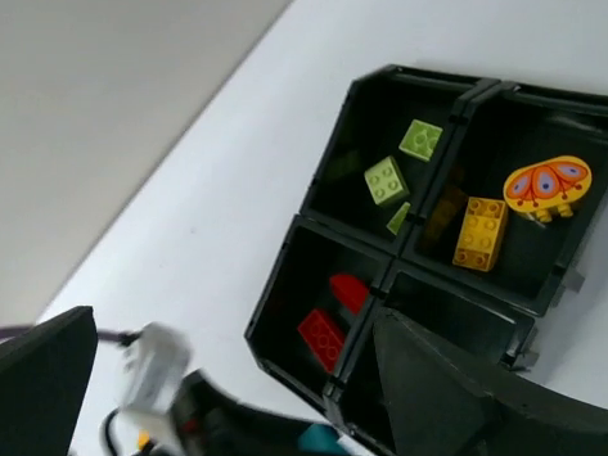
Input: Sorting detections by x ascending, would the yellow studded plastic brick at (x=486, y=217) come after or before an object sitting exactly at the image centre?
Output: after
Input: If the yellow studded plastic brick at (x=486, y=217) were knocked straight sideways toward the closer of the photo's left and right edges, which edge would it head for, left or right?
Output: right
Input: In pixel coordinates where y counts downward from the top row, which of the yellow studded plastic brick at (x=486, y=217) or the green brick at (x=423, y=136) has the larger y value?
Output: the yellow studded plastic brick
